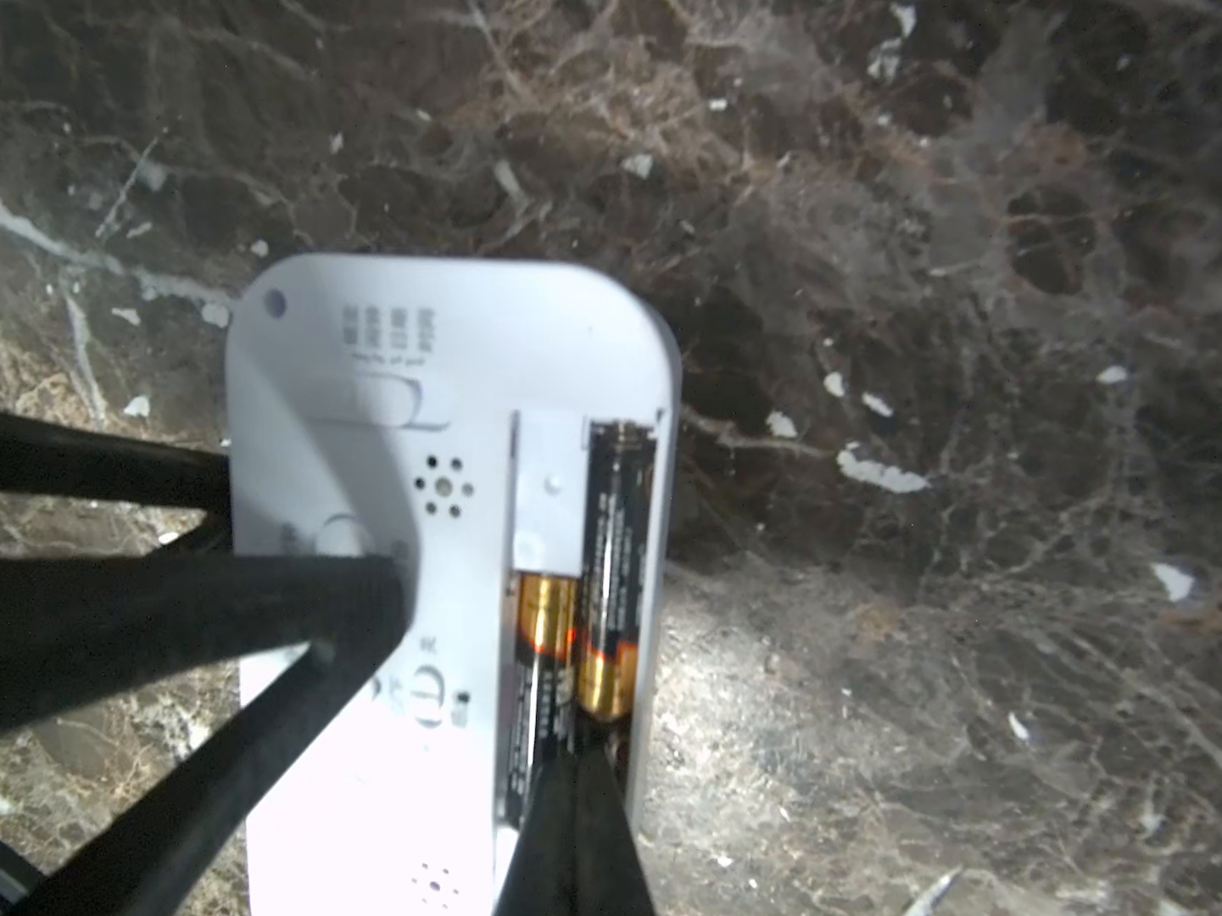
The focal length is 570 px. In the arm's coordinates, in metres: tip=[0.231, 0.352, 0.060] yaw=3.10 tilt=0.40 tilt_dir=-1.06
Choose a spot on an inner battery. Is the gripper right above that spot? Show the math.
Inner battery: pixel (544, 633)
Where the gripper would land: (610, 655)
Offset right in the image ~ -0.004 m
Offset up in the image ~ 0.024 m
Image right, in the arm's axes = (cos(yaw), sin(yaw)) = (cos(3.10), sin(3.10)) = (-0.999, 0.042)
Image up, in the arm's axes = (-sin(yaw), cos(yaw)) = (-0.042, -0.999)
Move = offset right * image right + offset up * image up = -0.004 * (-0.999, 0.042) + 0.024 * (-0.042, -0.999) = (0.003, -0.024) m
Goal = tip + move = (0.231, 0.352) + (0.003, -0.024) = (0.234, 0.328) m
Distance to move = sqrt(0.003**2 + (-0.024)**2) = 0.024 m
Lined up (within 0.02 m)? 0.024 >= 0.02, so no
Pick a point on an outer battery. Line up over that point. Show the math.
Outer battery: pixel (618, 536)
Where the gripper would land: (610, 655)
Offset right in the image ~ 0.007 m
Offset up in the image ~ 0.040 m
Image right, in the arm's axes = (cos(yaw), sin(yaw)) = (cos(3.10), sin(3.10)) = (-0.999, 0.042)
Image up, in the arm's axes = (-sin(yaw), cos(yaw)) = (-0.042, -0.999)
Move = offset right * image right + offset up * image up = 0.007 * (-0.999, 0.042) + 0.040 * (-0.042, -0.999) = (-0.009, -0.040) m
Goal = tip + move = (0.231, 0.352) + (-0.009, -0.040) = (0.222, 0.312) m
Distance to move = sqrt((-0.009)**2 + (-0.040)**2) = 0.041 m
Lined up already (within 0.02 m)? 0.041 >= 0.02, so no
